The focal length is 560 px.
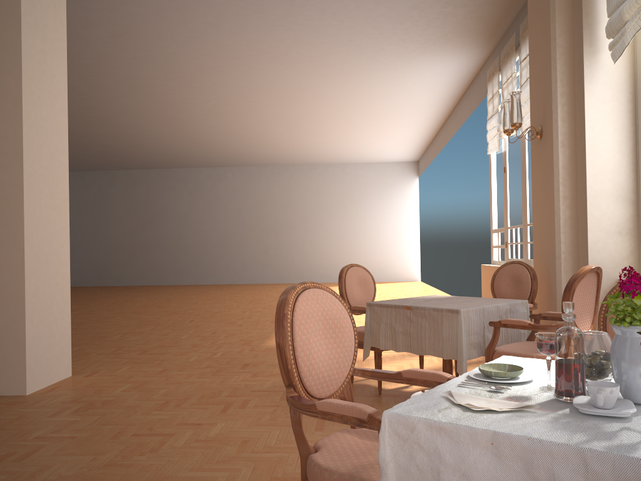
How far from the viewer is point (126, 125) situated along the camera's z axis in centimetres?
1266

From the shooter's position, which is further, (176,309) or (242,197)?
(242,197)

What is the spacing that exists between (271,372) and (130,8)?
4749mm

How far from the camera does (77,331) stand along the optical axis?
25.3 ft

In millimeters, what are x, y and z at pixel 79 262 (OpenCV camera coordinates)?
(-8370, 515, 19253)

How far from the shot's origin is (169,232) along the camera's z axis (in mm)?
19049

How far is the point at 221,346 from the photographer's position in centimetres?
622

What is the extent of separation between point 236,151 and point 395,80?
24.3 ft

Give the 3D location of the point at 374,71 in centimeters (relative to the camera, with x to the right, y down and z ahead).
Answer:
(88, -291, 916)

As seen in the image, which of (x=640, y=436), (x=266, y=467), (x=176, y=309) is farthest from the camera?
(x=176, y=309)

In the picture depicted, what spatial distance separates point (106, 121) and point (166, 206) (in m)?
6.95

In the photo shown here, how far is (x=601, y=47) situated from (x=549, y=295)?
6.05ft

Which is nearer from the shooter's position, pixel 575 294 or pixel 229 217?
pixel 575 294

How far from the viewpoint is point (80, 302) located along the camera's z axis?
41.4ft

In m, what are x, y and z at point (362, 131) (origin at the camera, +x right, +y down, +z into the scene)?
(1.03, -2.87, 13.71)

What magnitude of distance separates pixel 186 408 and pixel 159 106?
8.67 m

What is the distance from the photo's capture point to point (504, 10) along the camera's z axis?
6.94 meters

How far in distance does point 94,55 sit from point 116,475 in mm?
7236

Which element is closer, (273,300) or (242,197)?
(273,300)

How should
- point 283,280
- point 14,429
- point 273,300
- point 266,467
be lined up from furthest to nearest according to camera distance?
point 283,280
point 273,300
point 14,429
point 266,467

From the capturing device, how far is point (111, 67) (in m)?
8.76

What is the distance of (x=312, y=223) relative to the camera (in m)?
18.7

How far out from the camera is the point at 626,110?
3.93m
